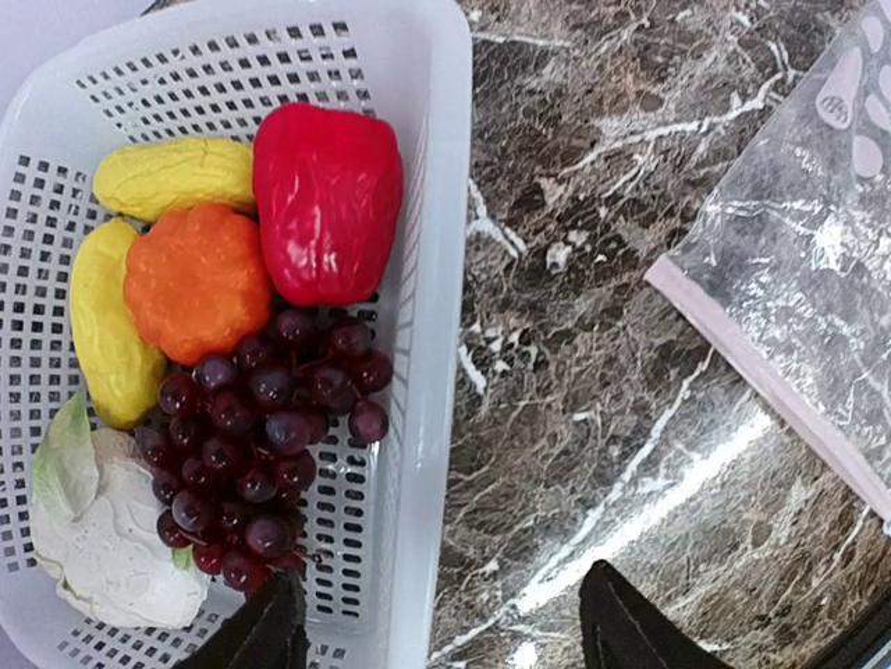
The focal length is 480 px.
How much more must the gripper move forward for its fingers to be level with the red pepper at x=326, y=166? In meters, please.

~0.130 m

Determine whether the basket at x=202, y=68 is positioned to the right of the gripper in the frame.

no

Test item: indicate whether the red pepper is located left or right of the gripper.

left

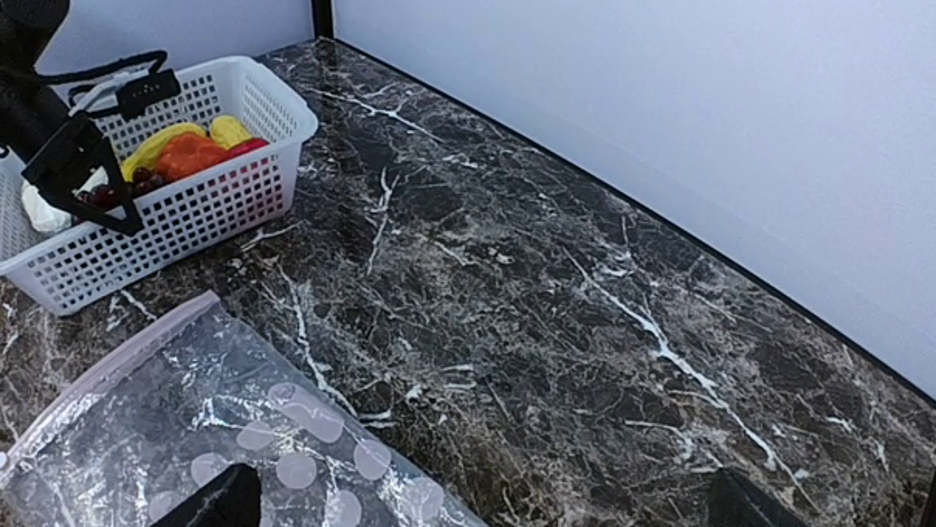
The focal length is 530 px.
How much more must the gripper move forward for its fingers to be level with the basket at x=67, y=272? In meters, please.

~0.244 m

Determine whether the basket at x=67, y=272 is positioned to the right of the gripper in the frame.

no

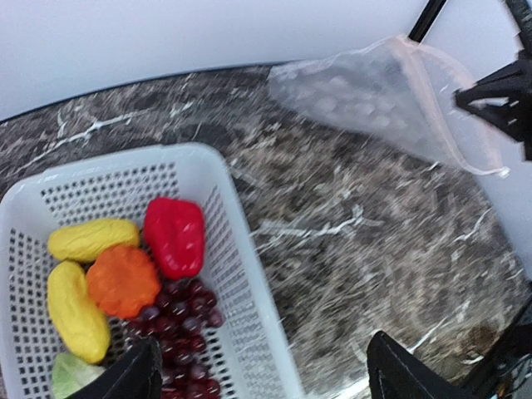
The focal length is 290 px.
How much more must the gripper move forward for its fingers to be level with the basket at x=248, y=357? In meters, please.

~0.114 m

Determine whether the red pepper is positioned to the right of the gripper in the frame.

no

